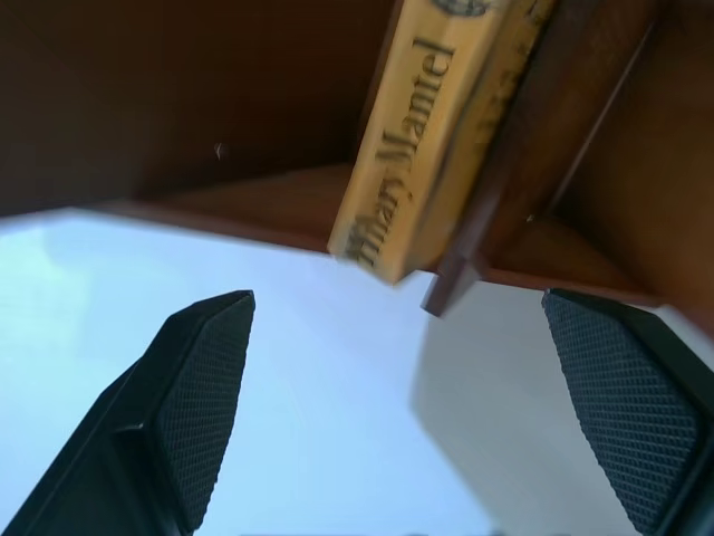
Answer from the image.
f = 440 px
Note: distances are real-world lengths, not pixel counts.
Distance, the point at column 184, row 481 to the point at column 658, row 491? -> 7.4 cm
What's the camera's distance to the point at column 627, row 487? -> 7.4 cm
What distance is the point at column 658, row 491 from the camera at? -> 6.7 cm
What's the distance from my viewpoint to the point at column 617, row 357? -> 7.7 cm
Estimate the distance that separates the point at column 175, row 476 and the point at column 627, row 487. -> 7.5 cm
